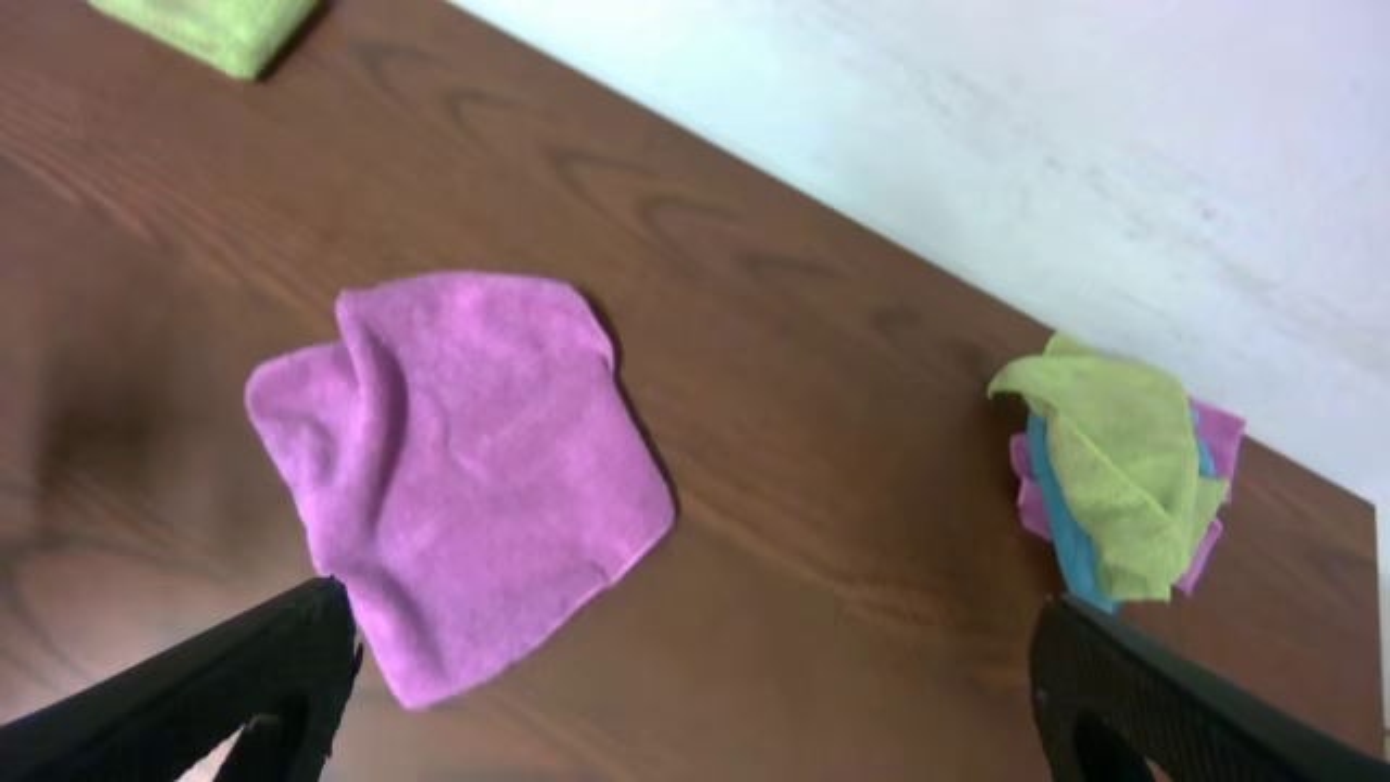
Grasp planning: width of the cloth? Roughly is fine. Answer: about 234 mm
